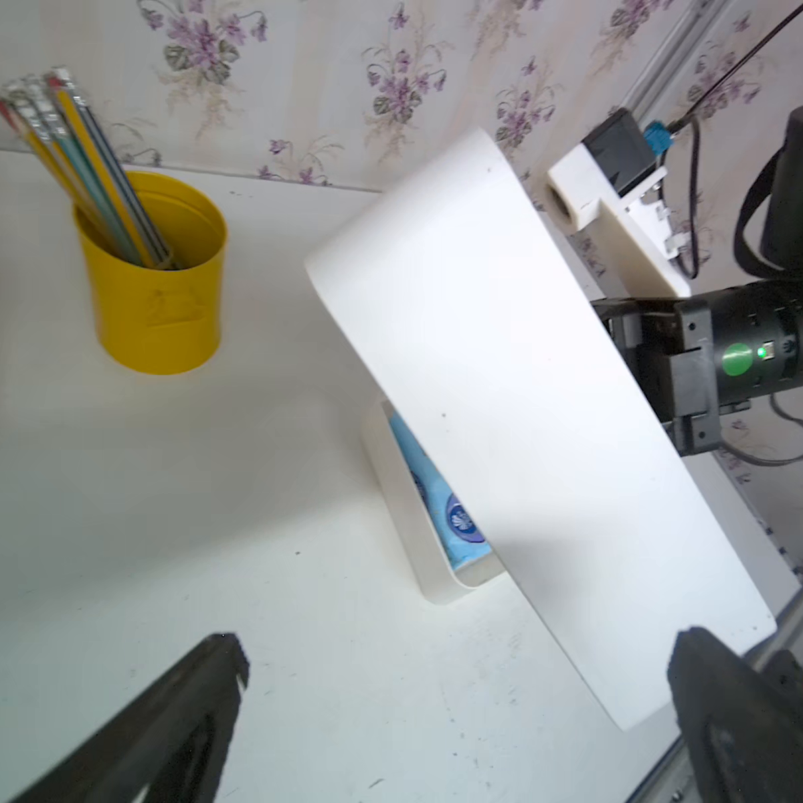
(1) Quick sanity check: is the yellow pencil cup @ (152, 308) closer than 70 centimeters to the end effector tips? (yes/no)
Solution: Yes.
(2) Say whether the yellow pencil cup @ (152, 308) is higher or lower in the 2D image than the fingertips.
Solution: Higher.
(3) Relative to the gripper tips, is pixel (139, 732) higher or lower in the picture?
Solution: Lower.
